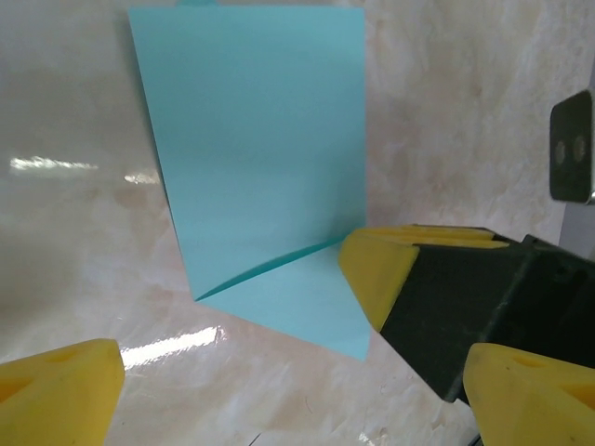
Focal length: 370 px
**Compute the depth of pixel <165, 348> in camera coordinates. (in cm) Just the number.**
13

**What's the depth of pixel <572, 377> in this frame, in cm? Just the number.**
7

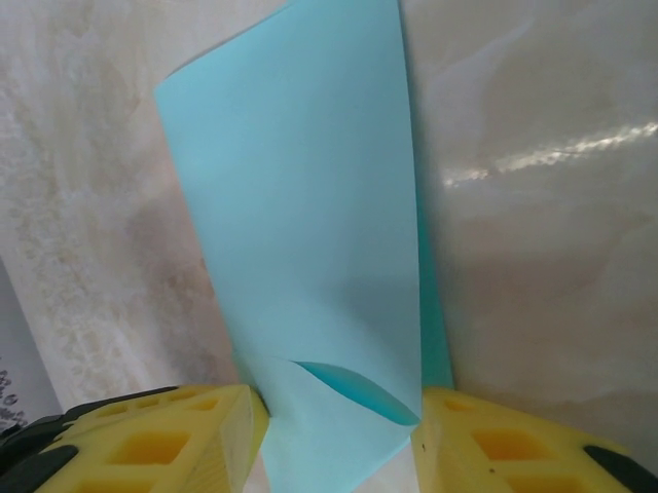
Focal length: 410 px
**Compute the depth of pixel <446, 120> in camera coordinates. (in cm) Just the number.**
8

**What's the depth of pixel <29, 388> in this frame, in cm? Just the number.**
52

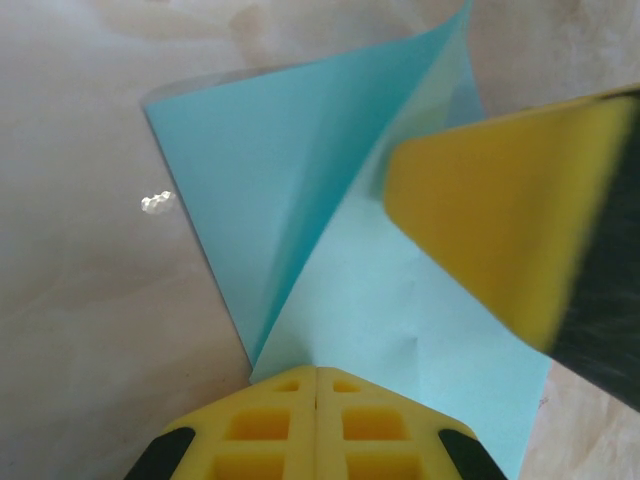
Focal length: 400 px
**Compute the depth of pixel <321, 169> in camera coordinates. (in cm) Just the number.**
9

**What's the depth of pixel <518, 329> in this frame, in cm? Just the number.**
5

